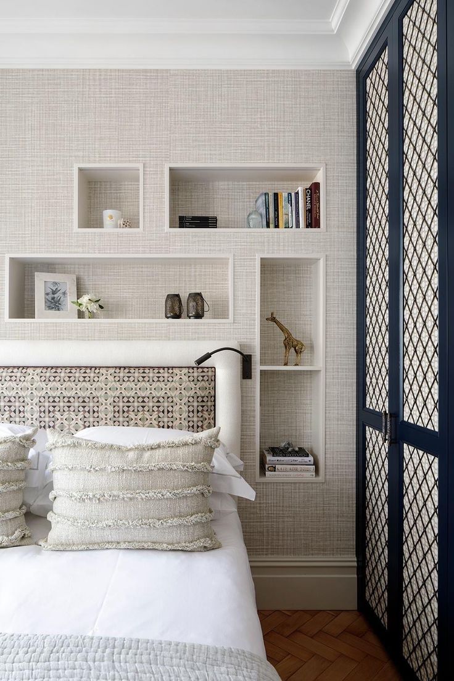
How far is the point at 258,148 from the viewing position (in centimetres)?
244

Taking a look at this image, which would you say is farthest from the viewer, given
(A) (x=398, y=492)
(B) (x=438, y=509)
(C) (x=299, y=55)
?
(C) (x=299, y=55)

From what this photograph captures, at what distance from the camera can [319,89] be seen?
8.03 ft

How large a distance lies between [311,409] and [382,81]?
1.60 m

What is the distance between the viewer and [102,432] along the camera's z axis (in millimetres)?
2023

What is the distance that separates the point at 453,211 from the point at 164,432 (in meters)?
1.38

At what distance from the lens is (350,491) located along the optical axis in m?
2.45

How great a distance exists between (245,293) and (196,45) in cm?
125

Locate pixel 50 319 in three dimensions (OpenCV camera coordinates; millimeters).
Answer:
(-879, -103, 2414)

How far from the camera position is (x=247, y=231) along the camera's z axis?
95.3 inches

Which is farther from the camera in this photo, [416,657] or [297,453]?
[297,453]

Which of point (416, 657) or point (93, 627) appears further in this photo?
point (416, 657)

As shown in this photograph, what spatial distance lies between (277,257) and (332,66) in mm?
1009

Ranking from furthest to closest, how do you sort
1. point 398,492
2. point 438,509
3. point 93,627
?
point 398,492 → point 438,509 → point 93,627

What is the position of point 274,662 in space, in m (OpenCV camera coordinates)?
(0.19, 1.33, 2.00)

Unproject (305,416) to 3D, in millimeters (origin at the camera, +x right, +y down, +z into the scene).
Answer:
(423, 413, 2619)

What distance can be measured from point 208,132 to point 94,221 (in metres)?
0.76

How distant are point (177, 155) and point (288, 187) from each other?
631 millimetres

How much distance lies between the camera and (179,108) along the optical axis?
96.1 inches

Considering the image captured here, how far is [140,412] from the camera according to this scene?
7.56ft

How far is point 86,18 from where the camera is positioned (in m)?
2.29

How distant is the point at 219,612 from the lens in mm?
1265

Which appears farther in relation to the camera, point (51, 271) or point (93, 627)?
point (51, 271)
